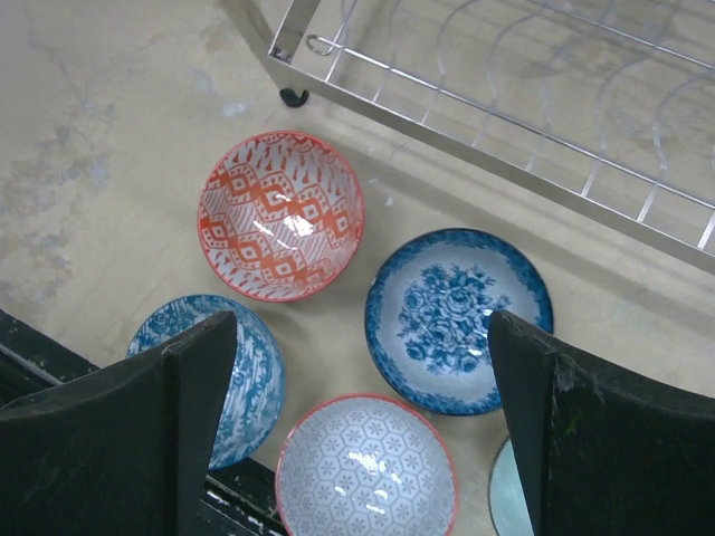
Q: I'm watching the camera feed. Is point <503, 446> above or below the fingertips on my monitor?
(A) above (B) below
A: B
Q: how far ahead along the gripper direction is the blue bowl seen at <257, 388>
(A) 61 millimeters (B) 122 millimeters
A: A
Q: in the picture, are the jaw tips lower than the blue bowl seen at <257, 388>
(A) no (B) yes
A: A
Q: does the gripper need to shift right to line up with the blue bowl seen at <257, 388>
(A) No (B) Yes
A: A
